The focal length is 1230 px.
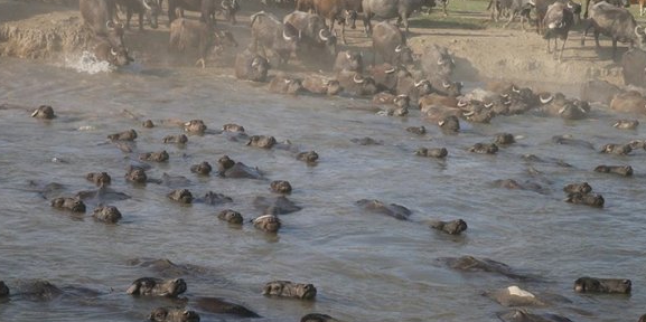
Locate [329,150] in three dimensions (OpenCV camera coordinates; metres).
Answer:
(0.11, -0.18, 20.69)

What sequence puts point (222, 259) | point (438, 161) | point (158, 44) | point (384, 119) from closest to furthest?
1. point (222, 259)
2. point (438, 161)
3. point (384, 119)
4. point (158, 44)

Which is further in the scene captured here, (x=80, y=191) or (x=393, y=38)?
(x=393, y=38)

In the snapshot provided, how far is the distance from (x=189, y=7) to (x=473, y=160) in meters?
12.2

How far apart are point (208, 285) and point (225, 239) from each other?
187 centimetres

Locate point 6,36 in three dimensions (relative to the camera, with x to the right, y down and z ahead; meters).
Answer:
(-7.36, -2.90, 28.55)

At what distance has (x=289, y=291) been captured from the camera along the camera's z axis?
40.2ft

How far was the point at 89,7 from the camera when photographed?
93.5 feet

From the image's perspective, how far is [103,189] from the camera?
16564mm

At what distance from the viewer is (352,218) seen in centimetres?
1591

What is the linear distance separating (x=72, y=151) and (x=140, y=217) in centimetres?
442

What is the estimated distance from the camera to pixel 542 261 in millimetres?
14352

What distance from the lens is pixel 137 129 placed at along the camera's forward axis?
21.7 m

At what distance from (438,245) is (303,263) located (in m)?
1.85

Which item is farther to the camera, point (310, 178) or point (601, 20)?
point (601, 20)

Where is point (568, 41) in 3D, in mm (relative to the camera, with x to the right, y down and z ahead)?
(6282, -3055, 31617)

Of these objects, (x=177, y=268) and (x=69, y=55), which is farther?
(x=69, y=55)

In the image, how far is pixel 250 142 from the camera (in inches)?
807

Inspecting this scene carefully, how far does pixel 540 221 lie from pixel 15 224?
673 cm

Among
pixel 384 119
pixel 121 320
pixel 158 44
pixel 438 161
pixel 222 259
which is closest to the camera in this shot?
pixel 121 320

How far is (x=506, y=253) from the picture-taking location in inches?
576

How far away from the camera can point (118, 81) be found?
2663cm

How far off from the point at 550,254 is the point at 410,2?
17822 mm
